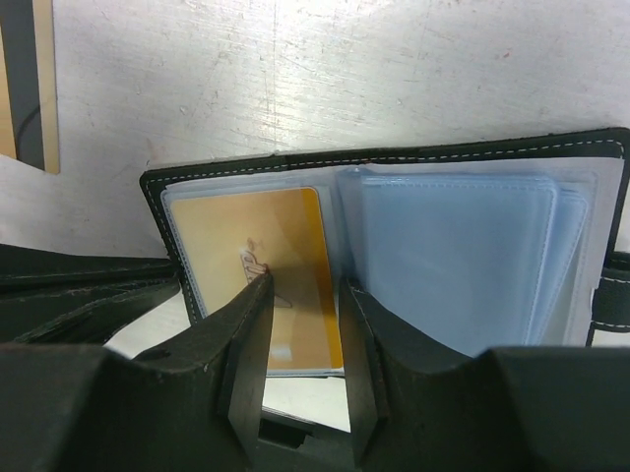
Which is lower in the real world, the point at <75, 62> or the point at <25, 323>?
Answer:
point at <75, 62>
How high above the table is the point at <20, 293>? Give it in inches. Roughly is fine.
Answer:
2
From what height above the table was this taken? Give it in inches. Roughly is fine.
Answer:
5
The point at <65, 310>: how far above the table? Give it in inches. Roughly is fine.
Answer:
2
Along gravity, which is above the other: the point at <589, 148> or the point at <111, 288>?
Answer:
point at <111, 288>
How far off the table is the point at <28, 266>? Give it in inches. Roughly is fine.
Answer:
2
